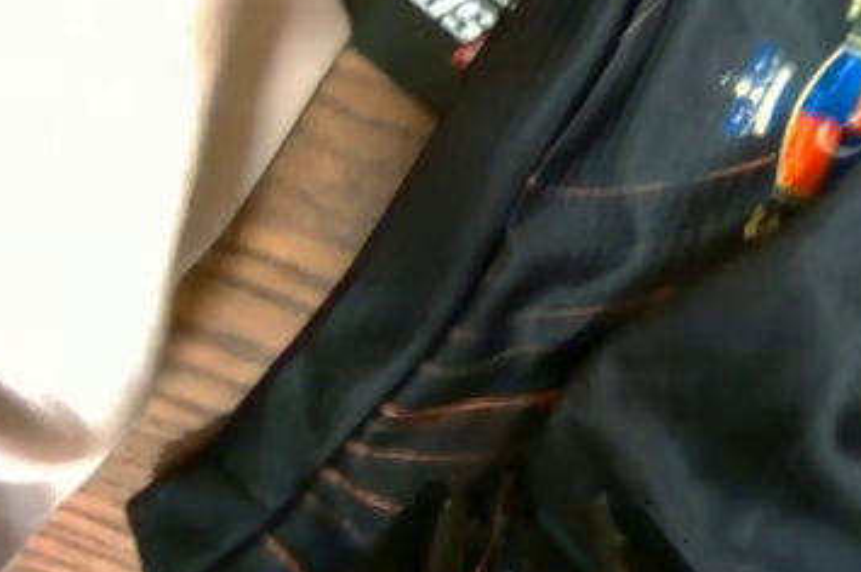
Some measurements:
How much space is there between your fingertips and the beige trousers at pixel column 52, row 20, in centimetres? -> The gap between the jaw tips and the beige trousers at pixel column 52, row 20 is about 7.6 centimetres.
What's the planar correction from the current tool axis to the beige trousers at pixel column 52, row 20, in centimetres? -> The sideways and vertical offset from the gripper's axis to the beige trousers at pixel column 52, row 20 is 4.8 centimetres to the left and 5.8 centimetres up.
